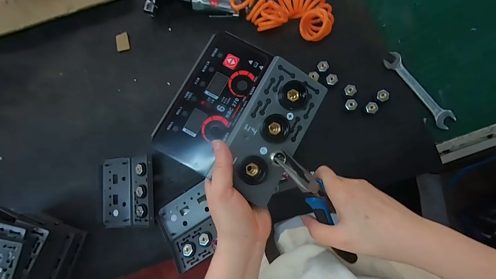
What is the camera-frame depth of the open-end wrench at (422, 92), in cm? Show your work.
Opposite edges: (384, 59), (448, 129)
Actual span parallel to the image plane ≈ 20.4 cm
Span in pixels = sqrt((448 - 384)^2 + (129 - 59)^2) = 95 px
Focal length ≈ 230 px
Distance from the camera = focal length * actual span / span in pixels = 230 * 20.4 / 95 = 49.4 cm
